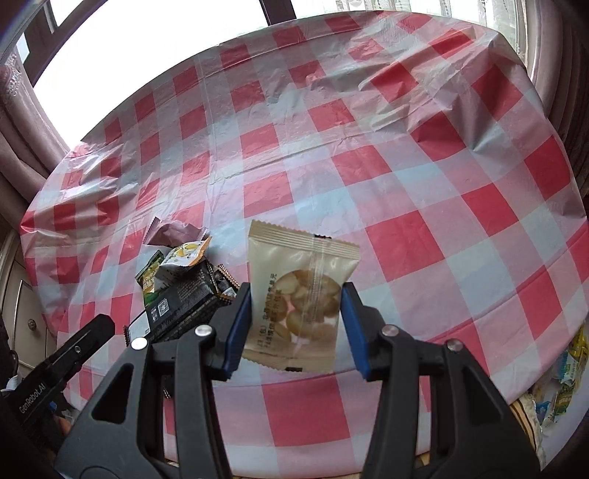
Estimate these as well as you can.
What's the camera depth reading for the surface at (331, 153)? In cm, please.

Depth: 26.3 centimetres.

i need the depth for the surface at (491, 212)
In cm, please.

16.5 centimetres, roughly.

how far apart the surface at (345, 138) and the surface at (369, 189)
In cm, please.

Straight line: 9.3 centimetres.

